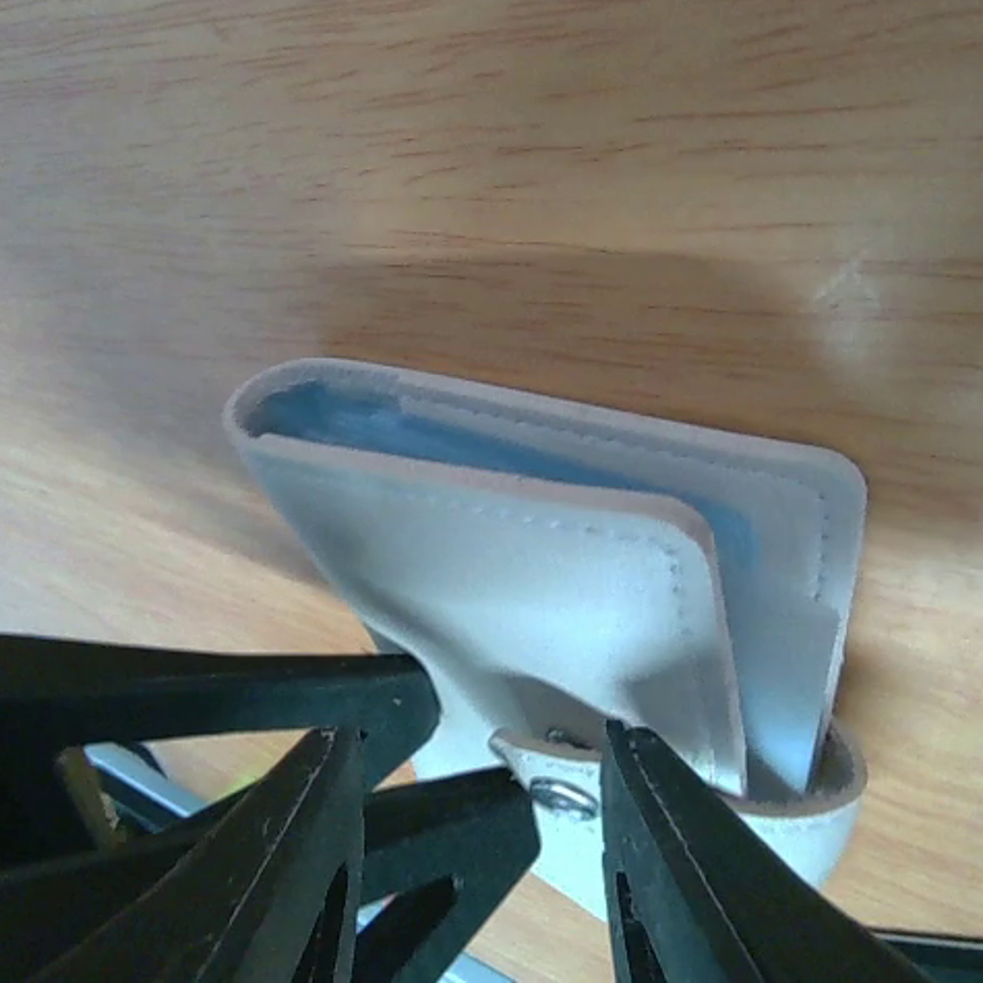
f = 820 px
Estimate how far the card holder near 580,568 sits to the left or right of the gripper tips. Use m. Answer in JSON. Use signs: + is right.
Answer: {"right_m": 0.011}
